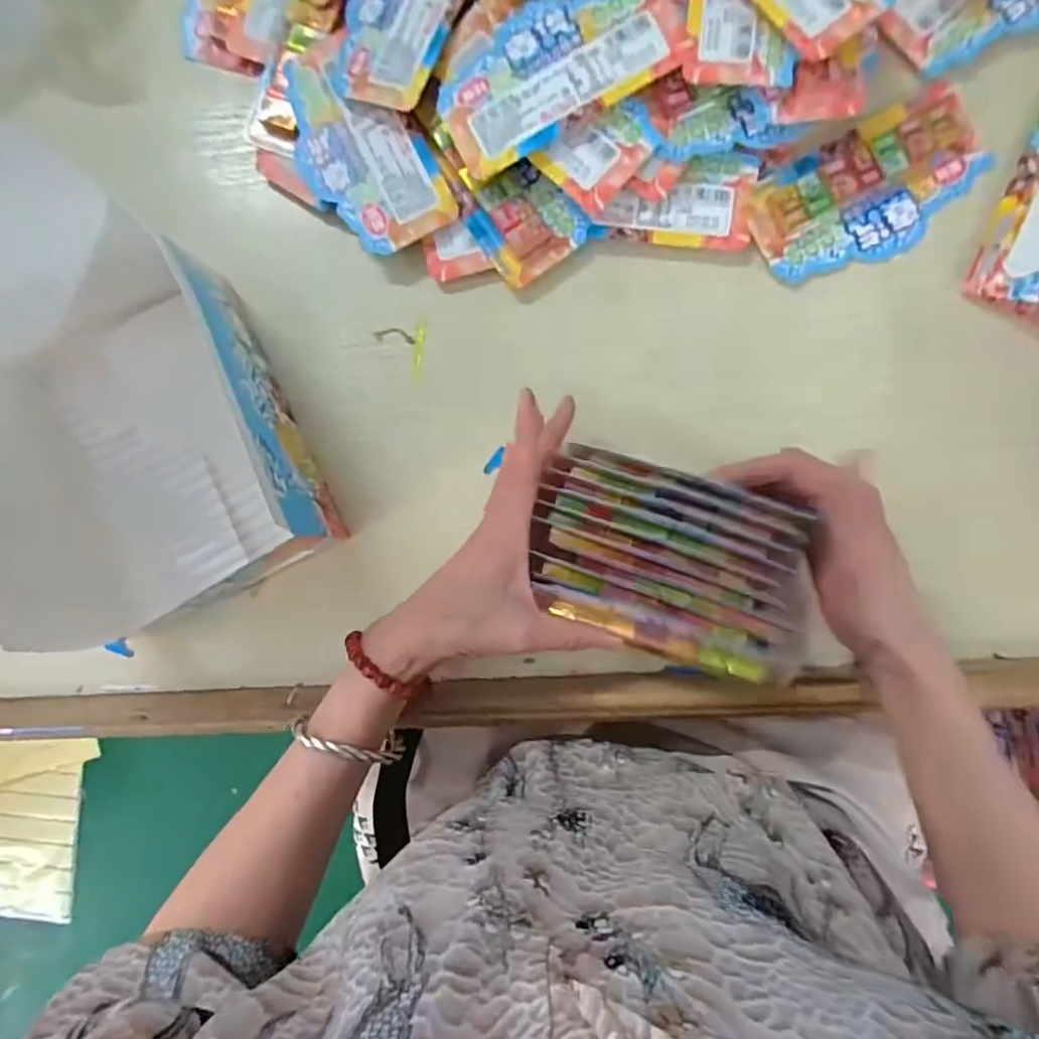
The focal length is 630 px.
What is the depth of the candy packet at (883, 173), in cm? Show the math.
Endpoints: (757, 250), (975, 133)
True size ≈ 15.0 cm
Size in the image = √((975 - 757)² + (250 - 133)²) = 247 px
Depth = focal length × true size / size in the image = 630 × 15.0 / 247 = 38.3 cm
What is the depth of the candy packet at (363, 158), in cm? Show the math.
Endpoints: (290, 66), (429, 234)
True size ≈ 13.9 cm
Size in the image = √((429 - 290)² + (234 - 66)²) = 218 px
Depth = focal length × true size / size in the image = 630 × 13.9 / 218 = 40.2 cm
